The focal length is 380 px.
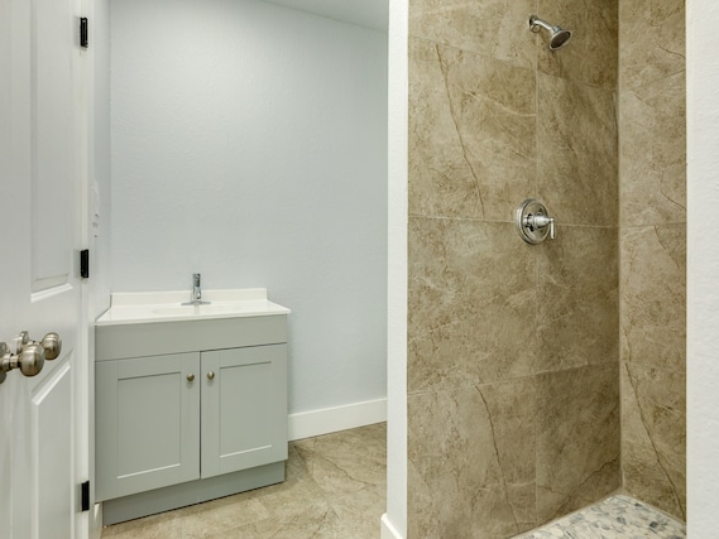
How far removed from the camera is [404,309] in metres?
1.24

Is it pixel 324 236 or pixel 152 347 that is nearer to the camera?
pixel 152 347

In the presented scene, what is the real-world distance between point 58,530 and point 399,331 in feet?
3.47

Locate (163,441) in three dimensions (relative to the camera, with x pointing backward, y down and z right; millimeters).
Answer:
(-1667, 748, -853)

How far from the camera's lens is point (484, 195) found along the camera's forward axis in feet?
4.44

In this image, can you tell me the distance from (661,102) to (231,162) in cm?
209

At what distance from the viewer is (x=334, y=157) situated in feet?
8.30

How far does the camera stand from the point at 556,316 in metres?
1.52

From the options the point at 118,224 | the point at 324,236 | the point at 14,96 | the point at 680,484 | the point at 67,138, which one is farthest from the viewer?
the point at 324,236

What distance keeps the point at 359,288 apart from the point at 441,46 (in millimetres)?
1636

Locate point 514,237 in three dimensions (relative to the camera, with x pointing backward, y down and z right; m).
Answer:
(-1.41, -0.12, 0.57)

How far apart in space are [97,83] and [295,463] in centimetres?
203

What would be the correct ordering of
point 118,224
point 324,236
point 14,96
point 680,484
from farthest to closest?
point 324,236
point 118,224
point 680,484
point 14,96

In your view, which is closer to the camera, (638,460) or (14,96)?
(14,96)

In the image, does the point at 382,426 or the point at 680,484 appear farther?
the point at 382,426

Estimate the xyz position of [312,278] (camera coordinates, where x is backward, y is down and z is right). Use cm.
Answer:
(-247, 6, -30)

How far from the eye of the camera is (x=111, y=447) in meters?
1.58

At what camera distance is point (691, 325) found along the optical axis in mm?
483

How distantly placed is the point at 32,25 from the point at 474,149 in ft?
3.98

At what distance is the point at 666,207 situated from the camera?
1.55m

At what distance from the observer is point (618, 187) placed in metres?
1.69

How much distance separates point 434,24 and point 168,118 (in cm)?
154

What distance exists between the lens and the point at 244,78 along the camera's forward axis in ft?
7.47
